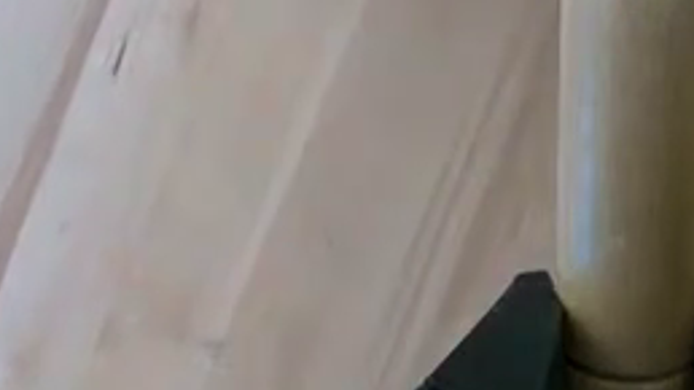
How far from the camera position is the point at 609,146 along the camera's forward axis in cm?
8.2

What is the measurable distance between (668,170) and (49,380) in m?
0.305

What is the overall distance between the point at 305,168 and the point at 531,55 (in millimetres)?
85

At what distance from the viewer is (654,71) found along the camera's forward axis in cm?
7.8

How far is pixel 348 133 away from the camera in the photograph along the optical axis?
295mm

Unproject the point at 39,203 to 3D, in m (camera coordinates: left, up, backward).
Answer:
(0.108, -0.003, -0.346)

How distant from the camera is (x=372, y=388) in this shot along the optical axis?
0.965 ft

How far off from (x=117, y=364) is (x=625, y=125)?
28.2 centimetres

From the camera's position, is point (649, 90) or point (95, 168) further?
point (95, 168)

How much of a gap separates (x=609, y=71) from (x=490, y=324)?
2.8 cm

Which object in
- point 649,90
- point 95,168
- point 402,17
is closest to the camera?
point 649,90

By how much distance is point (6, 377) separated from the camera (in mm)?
353

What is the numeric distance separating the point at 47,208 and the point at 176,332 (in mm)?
68

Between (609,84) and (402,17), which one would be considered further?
(402,17)

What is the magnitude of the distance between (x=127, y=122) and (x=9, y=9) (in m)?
0.065

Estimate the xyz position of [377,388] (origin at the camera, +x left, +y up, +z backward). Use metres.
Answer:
(-0.011, -0.064, -0.293)

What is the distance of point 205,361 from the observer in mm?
319

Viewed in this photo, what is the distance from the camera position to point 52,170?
34.3cm

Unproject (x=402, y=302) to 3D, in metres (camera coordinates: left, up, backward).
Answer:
(-0.019, -0.035, -0.289)

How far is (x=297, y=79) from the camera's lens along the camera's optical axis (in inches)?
11.90

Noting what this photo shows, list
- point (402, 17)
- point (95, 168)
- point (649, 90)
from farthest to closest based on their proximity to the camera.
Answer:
point (95, 168), point (402, 17), point (649, 90)

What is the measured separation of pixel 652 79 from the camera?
7.9 cm
